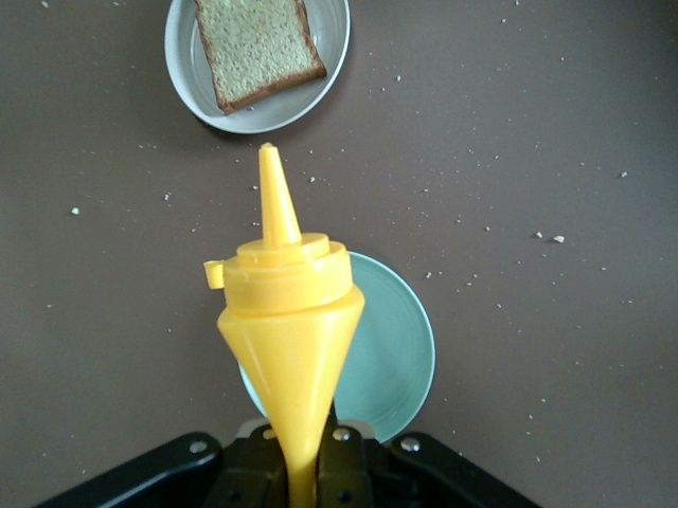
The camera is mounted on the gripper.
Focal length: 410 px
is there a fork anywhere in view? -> No, there's no fork in view.
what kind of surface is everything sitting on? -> plain grayish-brown surface with crumbs
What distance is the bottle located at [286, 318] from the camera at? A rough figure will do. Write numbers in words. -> eleven centimetres
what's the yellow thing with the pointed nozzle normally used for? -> squeezing out condiments like mustard
